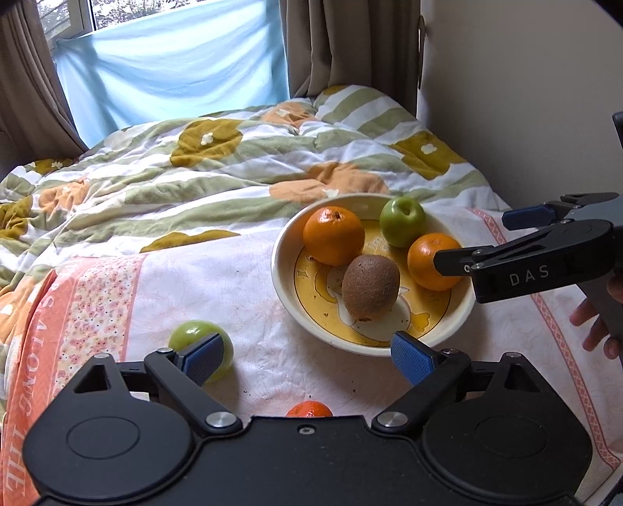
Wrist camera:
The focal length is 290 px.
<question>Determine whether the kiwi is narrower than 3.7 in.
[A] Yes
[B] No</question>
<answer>A</answer>
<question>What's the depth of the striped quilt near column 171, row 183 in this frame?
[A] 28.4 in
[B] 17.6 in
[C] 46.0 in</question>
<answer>A</answer>
